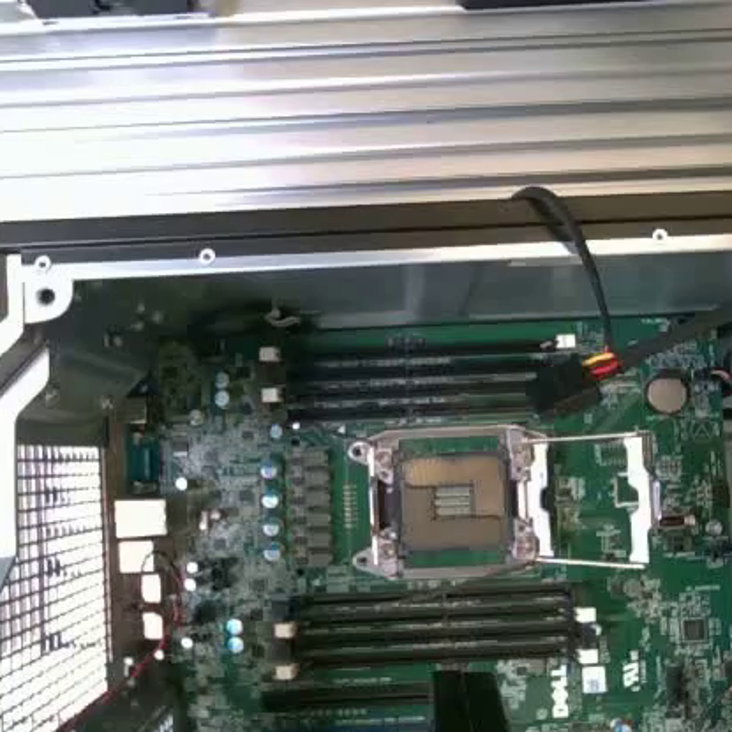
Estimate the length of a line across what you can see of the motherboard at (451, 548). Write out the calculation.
True span ~ 28.4 cm
Edges: (175, 560), (727, 538)
Span in pixels = sqrt((727 - 175)**2 + (560 - 538)**2) = 552 px
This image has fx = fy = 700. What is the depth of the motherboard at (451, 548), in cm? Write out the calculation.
Depth = focal length * true span / span in pixels = 700 * 28.4 / 552 = 36.0 cm
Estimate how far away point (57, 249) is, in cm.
21.0
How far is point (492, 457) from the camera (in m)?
0.358
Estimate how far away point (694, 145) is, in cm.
37.8
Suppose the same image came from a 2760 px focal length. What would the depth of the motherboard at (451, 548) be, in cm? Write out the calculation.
Depth = focal length * true span / span in pixels = 2760 * 28.4 / 552 = 142.0 cm
